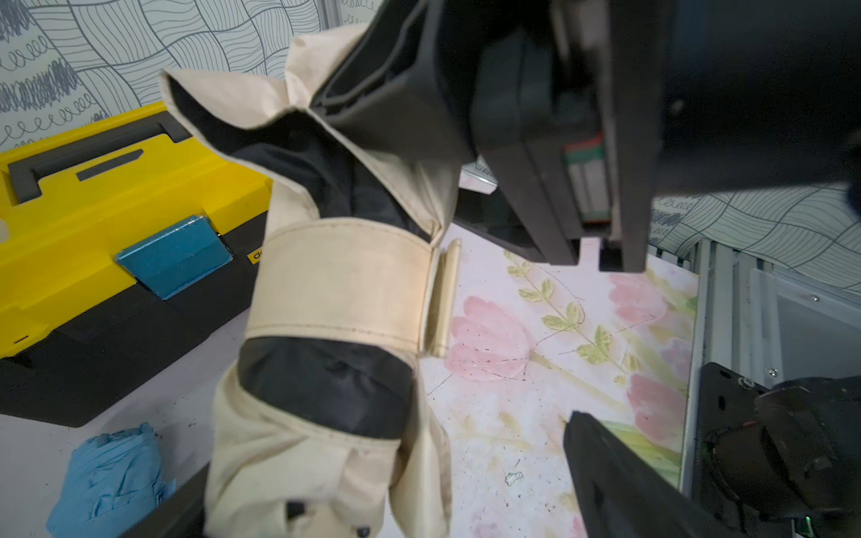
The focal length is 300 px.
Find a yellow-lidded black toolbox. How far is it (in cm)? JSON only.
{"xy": [132, 217], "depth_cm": 23.2}
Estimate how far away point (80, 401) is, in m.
0.280
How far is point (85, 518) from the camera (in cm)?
22.2
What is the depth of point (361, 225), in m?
0.070
